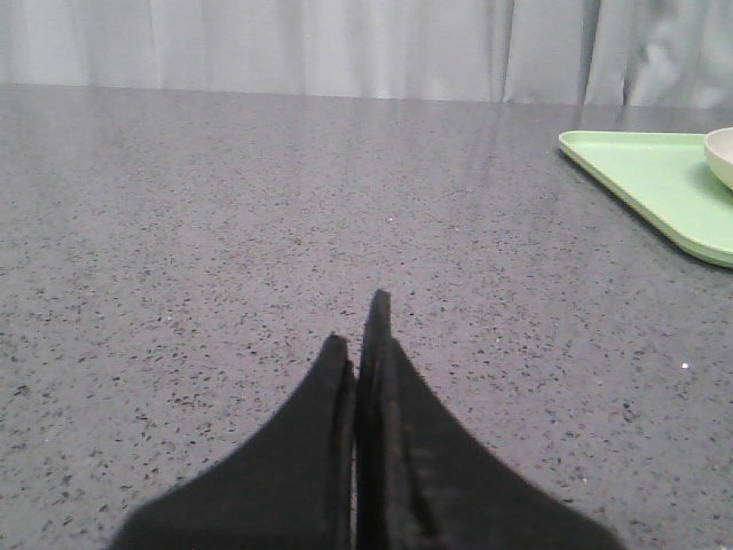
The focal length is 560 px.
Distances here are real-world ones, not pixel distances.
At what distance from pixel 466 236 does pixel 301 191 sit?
13.2cm

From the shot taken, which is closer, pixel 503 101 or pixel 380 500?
pixel 380 500

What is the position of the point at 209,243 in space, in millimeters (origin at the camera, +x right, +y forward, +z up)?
(-95, 336, 4)

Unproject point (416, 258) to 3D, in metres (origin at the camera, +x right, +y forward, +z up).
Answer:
(0.029, 0.329, -0.005)

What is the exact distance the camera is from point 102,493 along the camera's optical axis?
0.582ft

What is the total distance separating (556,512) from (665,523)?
5.72 inches

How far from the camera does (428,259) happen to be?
328 mm

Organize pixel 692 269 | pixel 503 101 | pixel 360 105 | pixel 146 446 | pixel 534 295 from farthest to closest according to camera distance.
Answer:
pixel 503 101 → pixel 360 105 → pixel 692 269 → pixel 534 295 → pixel 146 446

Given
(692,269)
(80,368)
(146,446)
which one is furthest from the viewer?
(692,269)

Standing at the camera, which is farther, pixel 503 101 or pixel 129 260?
pixel 503 101

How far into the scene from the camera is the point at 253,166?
466 mm

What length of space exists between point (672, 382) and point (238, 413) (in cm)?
17.7

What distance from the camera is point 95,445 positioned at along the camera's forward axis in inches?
7.65

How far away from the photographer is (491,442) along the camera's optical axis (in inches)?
7.95

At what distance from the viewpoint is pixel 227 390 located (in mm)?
222

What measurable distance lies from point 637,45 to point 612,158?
304 mm

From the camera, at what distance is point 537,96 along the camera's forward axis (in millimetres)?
751

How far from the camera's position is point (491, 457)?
75 millimetres

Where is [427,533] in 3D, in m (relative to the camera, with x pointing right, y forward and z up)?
(0.006, 0.061, -0.030)

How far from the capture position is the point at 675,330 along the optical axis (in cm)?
27.2

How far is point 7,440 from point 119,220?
189mm

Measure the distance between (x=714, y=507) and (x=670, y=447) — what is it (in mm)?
26

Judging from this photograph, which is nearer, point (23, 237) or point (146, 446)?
point (146, 446)
